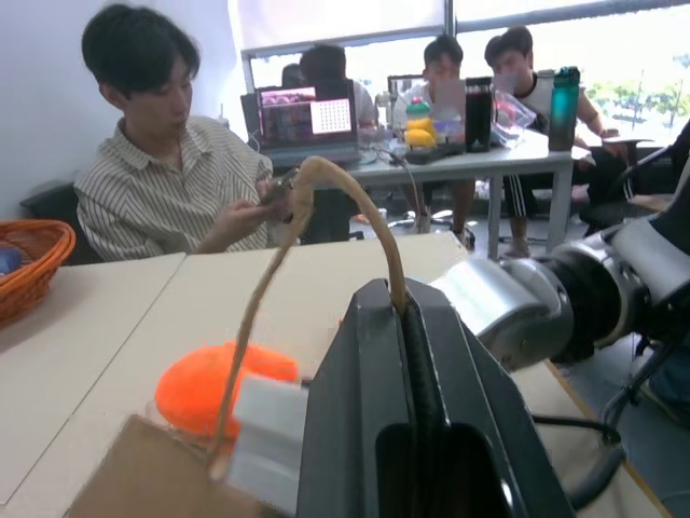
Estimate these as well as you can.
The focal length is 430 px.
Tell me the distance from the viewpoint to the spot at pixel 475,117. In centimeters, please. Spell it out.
One hundred thirteen centimetres
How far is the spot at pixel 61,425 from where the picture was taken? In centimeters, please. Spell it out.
Thirty-seven centimetres
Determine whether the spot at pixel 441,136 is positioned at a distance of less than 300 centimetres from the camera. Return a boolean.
True
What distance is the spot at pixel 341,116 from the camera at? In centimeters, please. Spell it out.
One hundred thirty centimetres
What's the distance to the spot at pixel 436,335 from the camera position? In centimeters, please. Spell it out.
Seven centimetres
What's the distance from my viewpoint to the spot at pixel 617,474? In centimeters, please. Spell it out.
Twenty-seven centimetres
